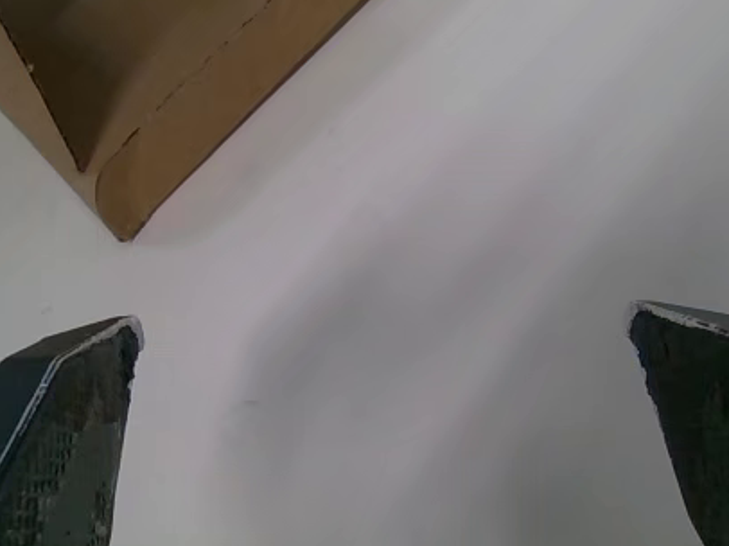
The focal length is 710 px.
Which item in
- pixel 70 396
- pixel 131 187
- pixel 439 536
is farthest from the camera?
pixel 131 187

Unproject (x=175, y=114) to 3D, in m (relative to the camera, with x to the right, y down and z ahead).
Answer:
(-0.046, -0.039, 0.172)

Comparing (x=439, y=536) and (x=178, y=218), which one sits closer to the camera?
(x=439, y=536)

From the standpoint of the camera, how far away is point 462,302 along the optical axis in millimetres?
145

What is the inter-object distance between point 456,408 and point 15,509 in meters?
0.088

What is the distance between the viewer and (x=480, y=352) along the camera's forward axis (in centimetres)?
13.8

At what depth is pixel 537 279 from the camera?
0.143m

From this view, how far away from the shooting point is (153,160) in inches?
6.82

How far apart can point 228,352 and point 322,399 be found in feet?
0.083

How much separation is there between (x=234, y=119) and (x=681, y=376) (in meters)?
0.131

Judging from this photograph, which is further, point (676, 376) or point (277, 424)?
point (277, 424)

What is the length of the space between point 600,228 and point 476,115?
1.66 inches

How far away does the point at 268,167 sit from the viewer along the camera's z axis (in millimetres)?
178

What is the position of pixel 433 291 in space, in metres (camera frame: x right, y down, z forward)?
(0.014, 0.004, 0.148)

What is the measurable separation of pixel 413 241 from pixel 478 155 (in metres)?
0.026

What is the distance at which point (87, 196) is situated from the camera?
0.588ft

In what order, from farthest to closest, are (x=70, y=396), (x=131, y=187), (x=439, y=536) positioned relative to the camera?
1. (x=131, y=187)
2. (x=439, y=536)
3. (x=70, y=396)

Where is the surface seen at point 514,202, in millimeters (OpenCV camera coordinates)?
(32, -15, 154)

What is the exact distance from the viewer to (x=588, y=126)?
0.157 m

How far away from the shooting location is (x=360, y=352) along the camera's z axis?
14.5cm

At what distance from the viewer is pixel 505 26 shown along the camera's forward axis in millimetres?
179

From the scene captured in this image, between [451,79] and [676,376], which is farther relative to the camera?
[451,79]

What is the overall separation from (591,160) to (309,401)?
0.078 meters
